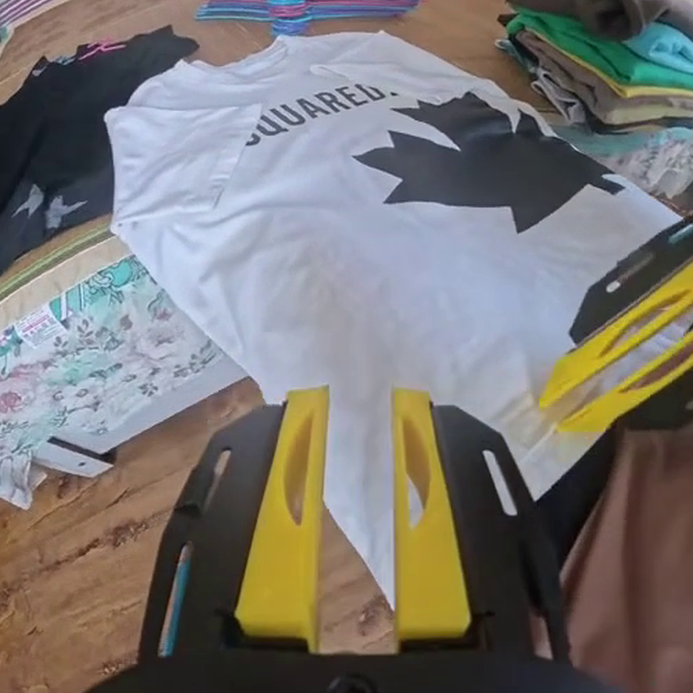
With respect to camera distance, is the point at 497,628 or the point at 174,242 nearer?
the point at 497,628

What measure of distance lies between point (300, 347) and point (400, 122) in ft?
1.197

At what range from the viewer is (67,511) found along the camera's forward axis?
0.861 m

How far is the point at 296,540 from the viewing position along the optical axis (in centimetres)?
7.2

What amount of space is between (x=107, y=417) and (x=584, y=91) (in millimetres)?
1007

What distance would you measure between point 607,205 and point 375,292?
0.289m

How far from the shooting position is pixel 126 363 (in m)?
0.568

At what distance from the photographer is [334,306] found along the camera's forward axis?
341 millimetres

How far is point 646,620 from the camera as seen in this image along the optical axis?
0.134 metres

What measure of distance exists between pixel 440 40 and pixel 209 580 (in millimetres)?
942

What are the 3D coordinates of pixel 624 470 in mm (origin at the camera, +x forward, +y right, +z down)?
(195, 172, 73)

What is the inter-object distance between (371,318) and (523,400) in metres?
0.139

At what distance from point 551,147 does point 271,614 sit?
2.001 ft

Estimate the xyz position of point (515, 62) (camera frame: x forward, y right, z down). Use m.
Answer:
(0.646, 0.333, -0.595)

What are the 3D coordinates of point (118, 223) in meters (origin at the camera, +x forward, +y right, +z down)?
(0.422, -0.277, -0.154)

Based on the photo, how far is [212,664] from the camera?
0.045 meters

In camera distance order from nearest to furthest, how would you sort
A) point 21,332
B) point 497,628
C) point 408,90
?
point 497,628 → point 21,332 → point 408,90

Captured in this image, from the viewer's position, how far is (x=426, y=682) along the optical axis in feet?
0.136

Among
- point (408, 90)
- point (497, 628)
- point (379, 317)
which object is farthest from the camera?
point (408, 90)

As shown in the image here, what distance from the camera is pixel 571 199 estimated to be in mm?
386

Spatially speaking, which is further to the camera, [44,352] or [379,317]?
[44,352]

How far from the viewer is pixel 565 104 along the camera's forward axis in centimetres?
57.3

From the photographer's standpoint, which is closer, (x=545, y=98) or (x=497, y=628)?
(x=497, y=628)
